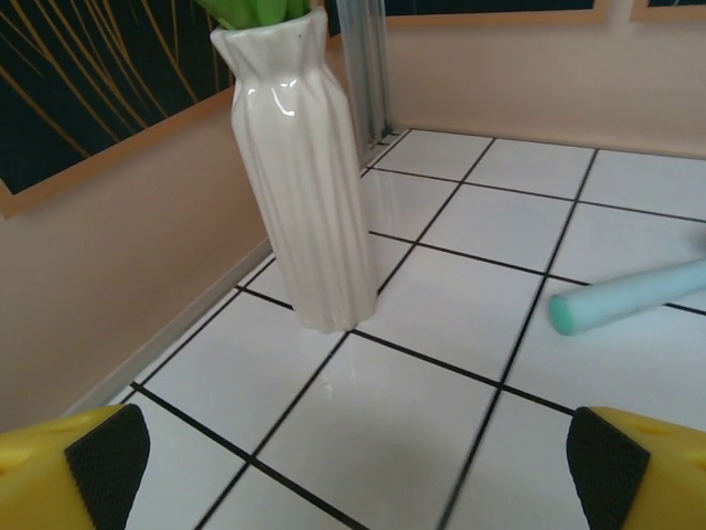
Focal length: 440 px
Who's closer to the camera, the glazed white ribbed vase @ (298, 166) or the spot at pixel (64, 452)? -> The spot at pixel (64, 452).
Who's closer to the camera, the spot at pixel (478, 205) or the spot at pixel (306, 78)? -> The spot at pixel (306, 78).
Who's closer to the camera, the spot at pixel (280, 313) or the spot at pixel (211, 156)? -> The spot at pixel (280, 313).
Who's closer to the camera, the spot at pixel (569, 221) or the spot at pixel (492, 464)? -> The spot at pixel (492, 464).
how far apart the glazed white ribbed vase @ (298, 166) and the spot at pixel (492, 464)
Roughly is fine. -> 17 cm.
Quick check: how far is the spot at pixel (569, 221) from the spot at pixel (211, 156)? Roughly is fine. -> 30 cm.
how far between the spot at pixel (306, 78) and the spot at pixel (478, 205)
Roughly is fine. -> 23 cm.
